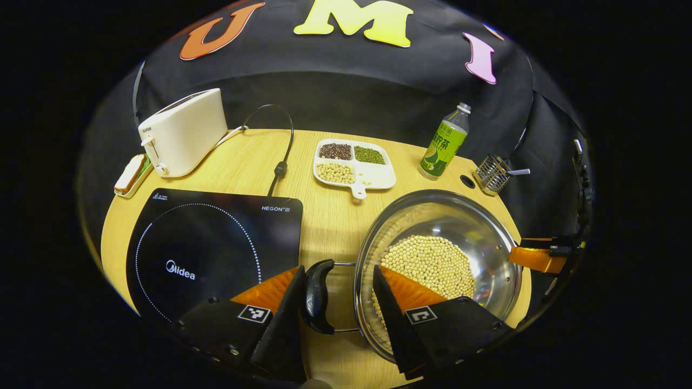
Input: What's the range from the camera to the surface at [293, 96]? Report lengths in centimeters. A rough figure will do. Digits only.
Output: 41
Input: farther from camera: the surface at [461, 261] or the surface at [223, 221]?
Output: surface at [461, 261]
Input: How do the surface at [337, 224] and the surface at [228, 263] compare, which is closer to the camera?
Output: surface at [228, 263]
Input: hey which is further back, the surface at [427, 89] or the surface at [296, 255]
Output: surface at [427, 89]
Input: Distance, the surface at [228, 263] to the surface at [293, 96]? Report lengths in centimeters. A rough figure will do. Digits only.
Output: 50
